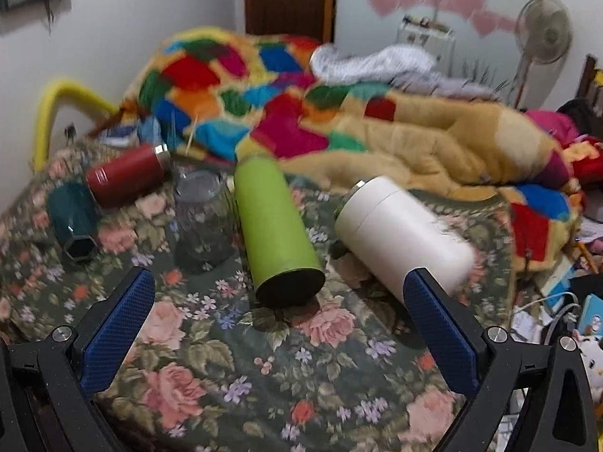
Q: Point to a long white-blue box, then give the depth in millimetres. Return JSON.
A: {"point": null, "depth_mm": null}
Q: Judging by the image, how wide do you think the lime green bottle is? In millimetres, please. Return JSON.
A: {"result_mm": 61}
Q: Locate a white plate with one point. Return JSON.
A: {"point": null}
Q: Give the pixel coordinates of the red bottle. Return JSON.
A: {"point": [125, 175]}
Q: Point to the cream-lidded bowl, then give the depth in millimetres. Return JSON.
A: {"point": null, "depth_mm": null}
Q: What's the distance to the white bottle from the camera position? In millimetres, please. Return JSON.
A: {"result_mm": 246}
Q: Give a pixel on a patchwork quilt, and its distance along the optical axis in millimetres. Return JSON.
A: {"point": [334, 120], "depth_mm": 712}
